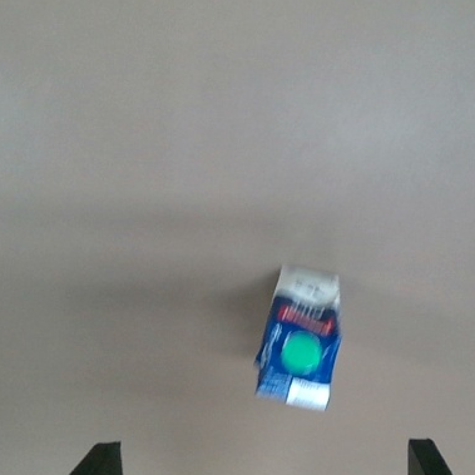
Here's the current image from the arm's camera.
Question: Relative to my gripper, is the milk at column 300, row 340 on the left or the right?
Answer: right

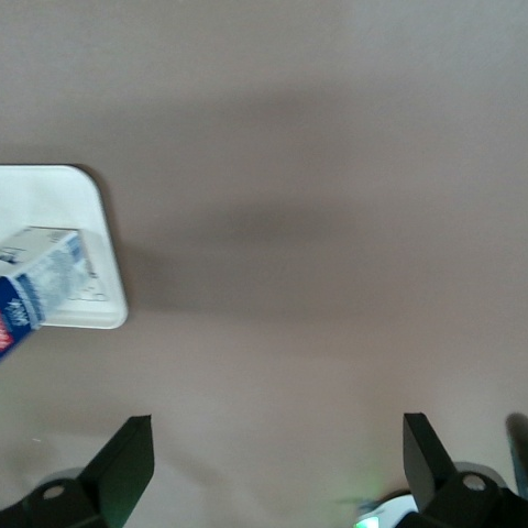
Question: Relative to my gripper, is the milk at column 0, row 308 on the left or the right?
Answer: left

